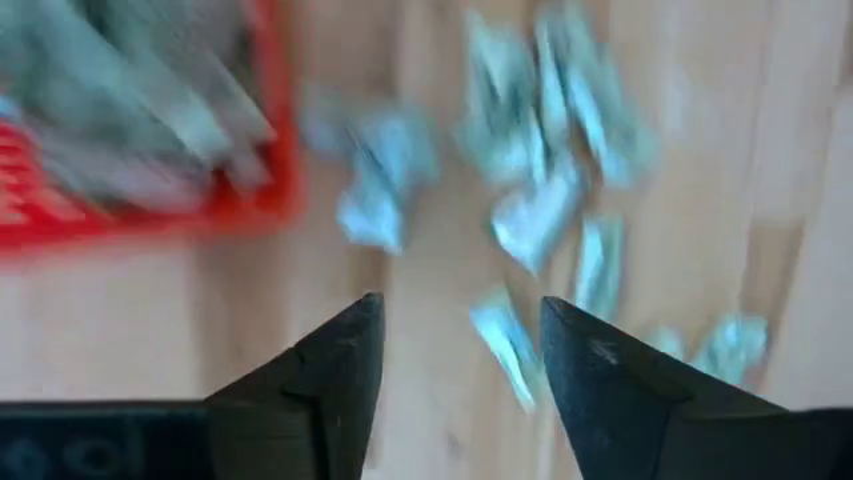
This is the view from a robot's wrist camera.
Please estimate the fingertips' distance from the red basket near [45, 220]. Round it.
15 cm
